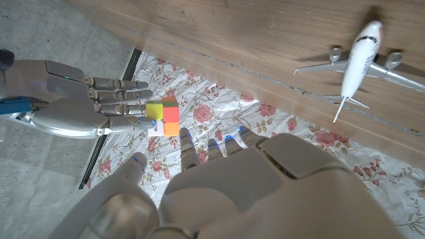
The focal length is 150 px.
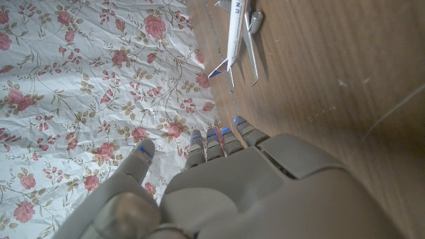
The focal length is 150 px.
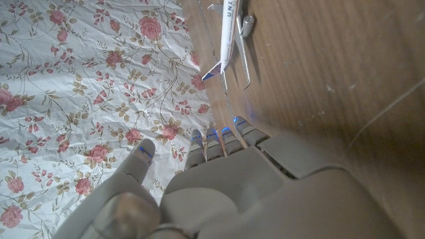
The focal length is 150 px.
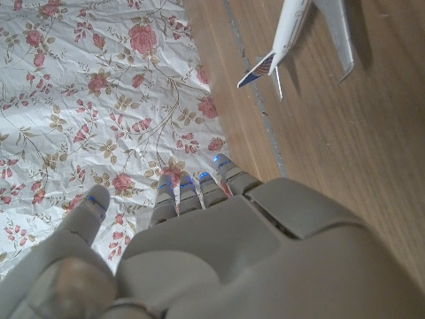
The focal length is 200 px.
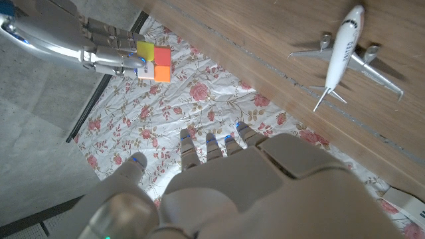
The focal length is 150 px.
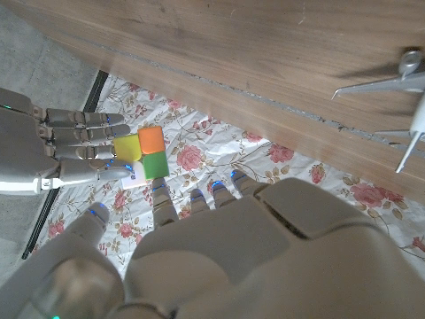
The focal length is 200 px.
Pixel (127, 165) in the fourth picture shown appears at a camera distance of 48.6 cm.
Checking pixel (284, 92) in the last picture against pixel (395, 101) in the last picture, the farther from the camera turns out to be pixel (284, 92) in the last picture.
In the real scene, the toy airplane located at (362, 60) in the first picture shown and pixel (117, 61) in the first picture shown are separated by 100.5 cm, point to point.
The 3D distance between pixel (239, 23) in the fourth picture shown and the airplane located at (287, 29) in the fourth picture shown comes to 14.1 cm.
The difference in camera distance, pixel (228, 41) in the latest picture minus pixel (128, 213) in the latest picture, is -44.7 cm.
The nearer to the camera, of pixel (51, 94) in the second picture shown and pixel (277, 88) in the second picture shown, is pixel (277, 88) in the second picture shown.
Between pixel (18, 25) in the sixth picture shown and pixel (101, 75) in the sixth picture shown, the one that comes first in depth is pixel (18, 25) in the sixth picture shown.
